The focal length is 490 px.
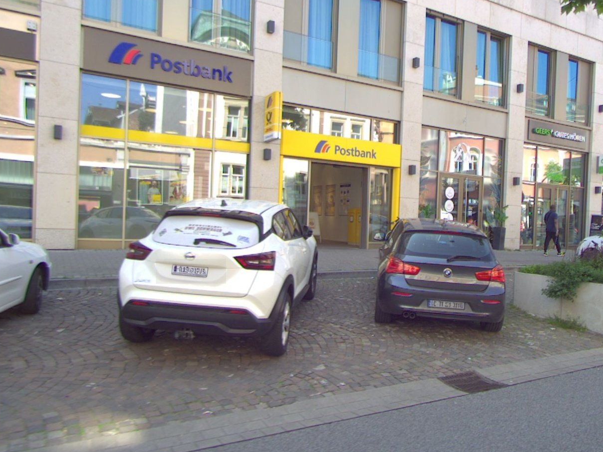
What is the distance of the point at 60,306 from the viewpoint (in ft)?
22.8

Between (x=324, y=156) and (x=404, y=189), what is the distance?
3013 millimetres

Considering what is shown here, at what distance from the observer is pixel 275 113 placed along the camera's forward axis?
12.7 metres

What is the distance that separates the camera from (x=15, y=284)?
241 inches

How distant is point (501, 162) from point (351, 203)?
573cm

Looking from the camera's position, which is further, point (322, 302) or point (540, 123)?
point (540, 123)

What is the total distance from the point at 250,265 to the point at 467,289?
9.13ft

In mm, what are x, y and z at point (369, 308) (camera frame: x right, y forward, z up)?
(1049, 7477, -1217)

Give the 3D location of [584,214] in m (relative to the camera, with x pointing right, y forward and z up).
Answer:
(11.95, 19.66, 0.48)

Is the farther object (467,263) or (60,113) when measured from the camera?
(60,113)

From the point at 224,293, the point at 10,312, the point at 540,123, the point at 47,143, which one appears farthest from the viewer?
the point at 540,123

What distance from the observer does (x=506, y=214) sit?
17.6 metres

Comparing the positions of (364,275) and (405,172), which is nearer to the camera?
(364,275)

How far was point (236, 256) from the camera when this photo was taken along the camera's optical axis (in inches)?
196

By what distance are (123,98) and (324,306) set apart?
775 cm

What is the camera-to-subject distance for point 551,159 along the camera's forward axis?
53.4 m

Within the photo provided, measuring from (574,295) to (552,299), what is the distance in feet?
1.25

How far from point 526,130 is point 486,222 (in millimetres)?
3880

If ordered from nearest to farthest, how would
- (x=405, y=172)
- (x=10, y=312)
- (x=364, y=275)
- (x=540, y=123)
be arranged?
(x=10, y=312), (x=364, y=275), (x=405, y=172), (x=540, y=123)

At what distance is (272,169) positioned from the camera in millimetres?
13564

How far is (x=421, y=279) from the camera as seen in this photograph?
6.09 metres

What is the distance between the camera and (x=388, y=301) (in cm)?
614

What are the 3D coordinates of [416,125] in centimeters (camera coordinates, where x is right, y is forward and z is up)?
(372, 1562, 313)
